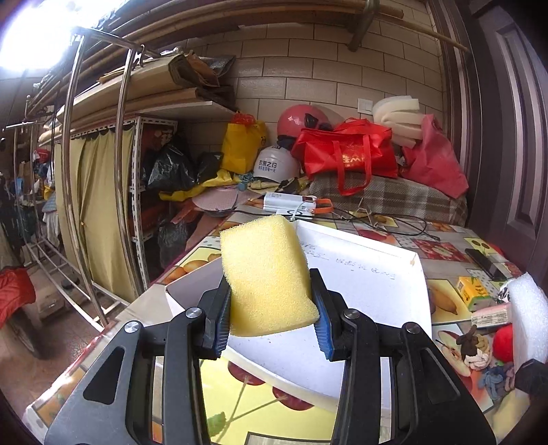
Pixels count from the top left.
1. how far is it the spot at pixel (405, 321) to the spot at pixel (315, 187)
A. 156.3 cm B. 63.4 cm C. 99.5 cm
B
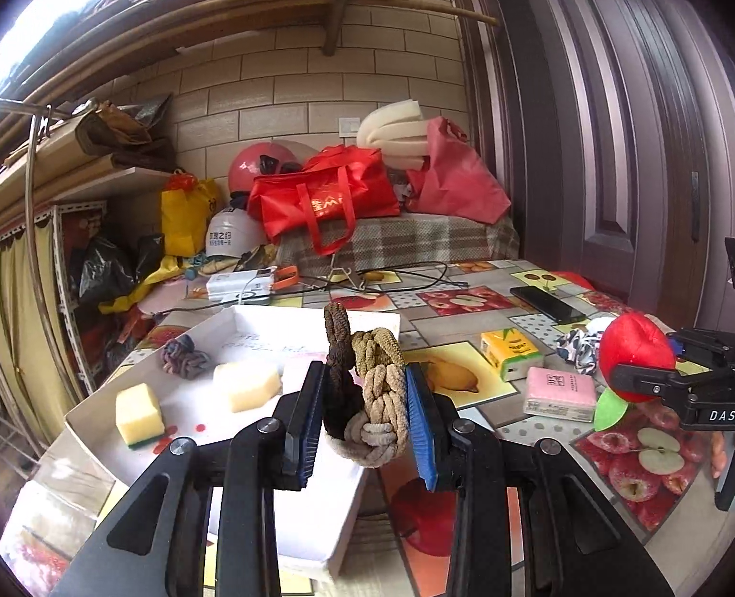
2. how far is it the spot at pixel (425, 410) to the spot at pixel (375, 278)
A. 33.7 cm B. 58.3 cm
B
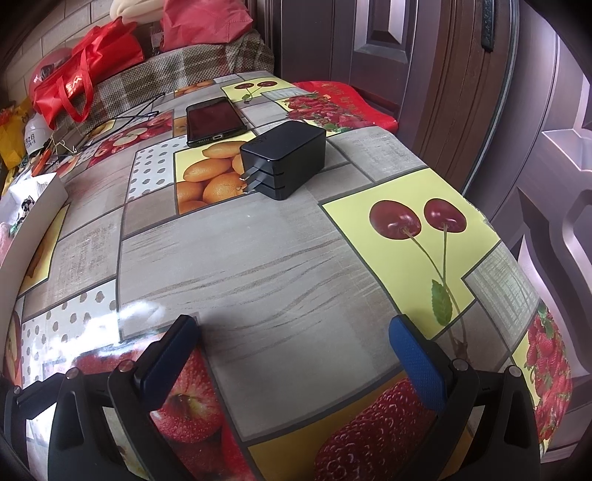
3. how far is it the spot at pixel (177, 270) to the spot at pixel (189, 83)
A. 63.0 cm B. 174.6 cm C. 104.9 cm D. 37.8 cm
A
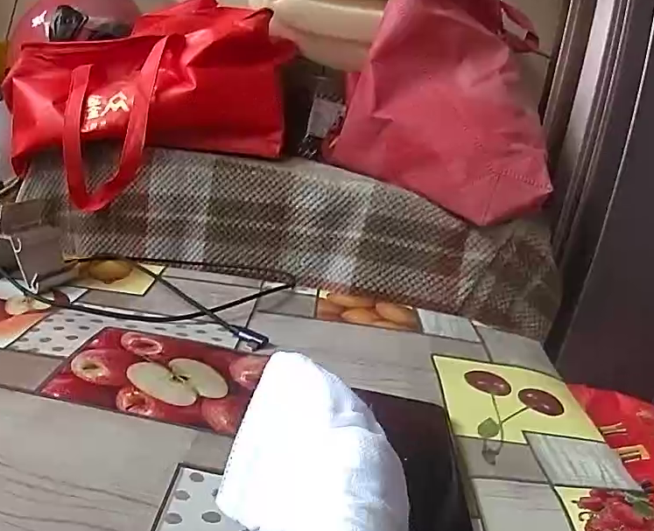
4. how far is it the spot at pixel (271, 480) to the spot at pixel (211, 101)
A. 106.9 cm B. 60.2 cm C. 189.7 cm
B
